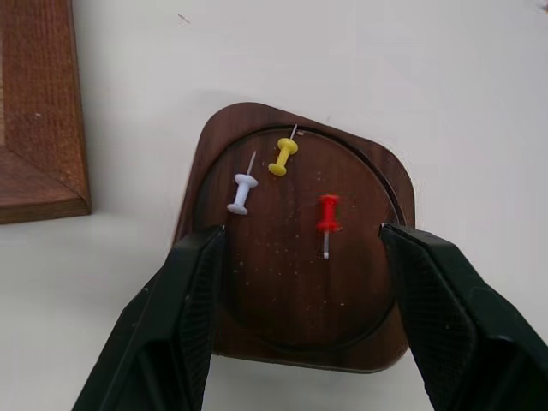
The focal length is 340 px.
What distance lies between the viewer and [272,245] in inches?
4.67

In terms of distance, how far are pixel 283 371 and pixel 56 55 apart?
0.421ft

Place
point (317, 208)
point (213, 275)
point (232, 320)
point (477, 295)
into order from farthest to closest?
point (317, 208) > point (232, 320) > point (213, 275) > point (477, 295)

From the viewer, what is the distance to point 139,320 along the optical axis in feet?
0.20

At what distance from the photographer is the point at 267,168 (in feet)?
0.41

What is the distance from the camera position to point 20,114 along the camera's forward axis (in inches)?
3.89

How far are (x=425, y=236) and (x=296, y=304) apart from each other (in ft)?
0.17

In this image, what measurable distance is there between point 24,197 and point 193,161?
52mm

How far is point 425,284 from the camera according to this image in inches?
2.92

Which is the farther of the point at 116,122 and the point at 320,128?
the point at 320,128

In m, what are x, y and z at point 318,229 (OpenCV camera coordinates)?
(0.018, 0.009, 0.126)

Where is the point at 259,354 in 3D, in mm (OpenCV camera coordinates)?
(-4, 47, 104)

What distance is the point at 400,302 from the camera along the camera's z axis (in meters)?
0.09

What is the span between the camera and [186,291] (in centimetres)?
6.5

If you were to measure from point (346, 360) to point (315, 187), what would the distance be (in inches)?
2.48

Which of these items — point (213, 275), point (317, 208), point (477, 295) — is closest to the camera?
point (477, 295)

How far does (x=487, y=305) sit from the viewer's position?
6.2cm

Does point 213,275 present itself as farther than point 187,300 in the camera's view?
Yes

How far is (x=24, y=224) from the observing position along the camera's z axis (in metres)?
0.10

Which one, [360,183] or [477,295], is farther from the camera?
[360,183]

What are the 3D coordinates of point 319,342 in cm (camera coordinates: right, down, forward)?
(1.7, 4.5, 11.2)

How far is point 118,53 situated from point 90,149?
0.138 feet

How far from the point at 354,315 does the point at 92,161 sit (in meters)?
0.11
